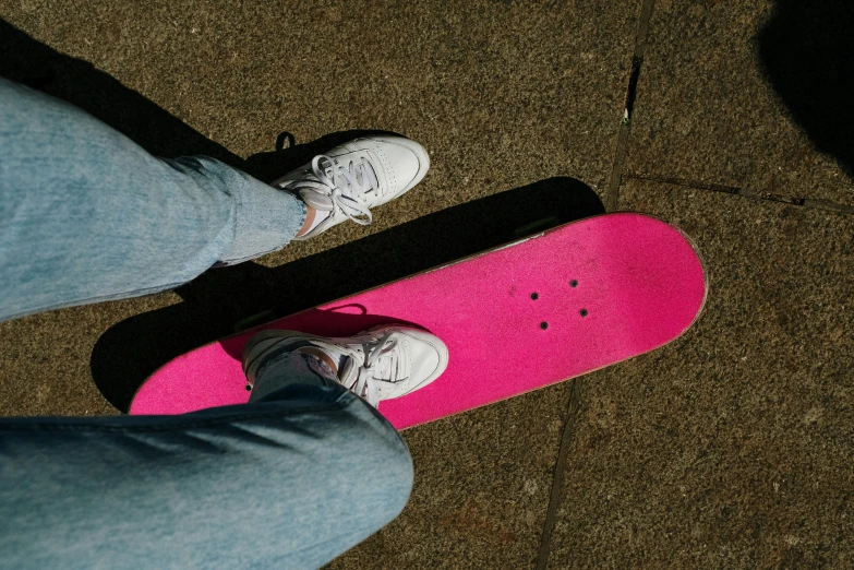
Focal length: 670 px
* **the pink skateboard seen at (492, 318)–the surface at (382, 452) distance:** 12.5 in.
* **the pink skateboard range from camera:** 35.3 in.
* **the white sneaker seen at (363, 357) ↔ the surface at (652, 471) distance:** 17.4 in.
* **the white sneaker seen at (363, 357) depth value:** 33.4 in.
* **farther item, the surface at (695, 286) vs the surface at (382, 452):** The surface at (695, 286).
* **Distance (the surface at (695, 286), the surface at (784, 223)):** 6.2 in.
